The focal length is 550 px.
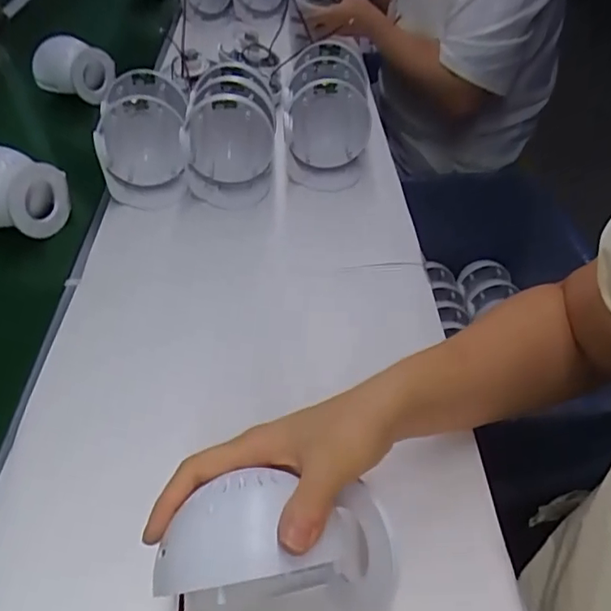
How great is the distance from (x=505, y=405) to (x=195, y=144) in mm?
458

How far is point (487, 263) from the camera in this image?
42.98 inches

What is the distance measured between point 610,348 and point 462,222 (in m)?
0.729

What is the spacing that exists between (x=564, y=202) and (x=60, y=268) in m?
1.058

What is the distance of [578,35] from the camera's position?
3.549 ft

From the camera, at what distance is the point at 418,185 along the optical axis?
1025 millimetres

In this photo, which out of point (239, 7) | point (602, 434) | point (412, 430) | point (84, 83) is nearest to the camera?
point (412, 430)

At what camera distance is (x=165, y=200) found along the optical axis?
695 mm

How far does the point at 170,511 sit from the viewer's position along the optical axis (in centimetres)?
31.1

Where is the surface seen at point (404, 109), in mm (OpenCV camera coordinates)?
(173, -341, 960)

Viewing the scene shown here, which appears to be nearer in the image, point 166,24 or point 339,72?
point 339,72

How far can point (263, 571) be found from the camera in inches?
10.31

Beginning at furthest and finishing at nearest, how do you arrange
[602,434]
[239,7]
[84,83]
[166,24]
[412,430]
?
[166,24]
[239,7]
[84,83]
[602,434]
[412,430]

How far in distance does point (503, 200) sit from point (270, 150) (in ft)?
2.041

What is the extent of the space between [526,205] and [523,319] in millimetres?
826

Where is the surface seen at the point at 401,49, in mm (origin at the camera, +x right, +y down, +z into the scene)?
(140, -375, 806)

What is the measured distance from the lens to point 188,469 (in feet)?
1.047

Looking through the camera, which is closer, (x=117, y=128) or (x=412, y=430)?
(x=412, y=430)

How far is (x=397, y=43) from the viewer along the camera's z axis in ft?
2.640

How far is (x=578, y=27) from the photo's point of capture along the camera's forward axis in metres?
1.072

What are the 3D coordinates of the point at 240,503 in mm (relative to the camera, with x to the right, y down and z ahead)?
(-33, 102, 286)

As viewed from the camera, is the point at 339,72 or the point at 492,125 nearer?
the point at 339,72

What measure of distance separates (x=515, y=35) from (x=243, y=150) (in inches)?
17.25
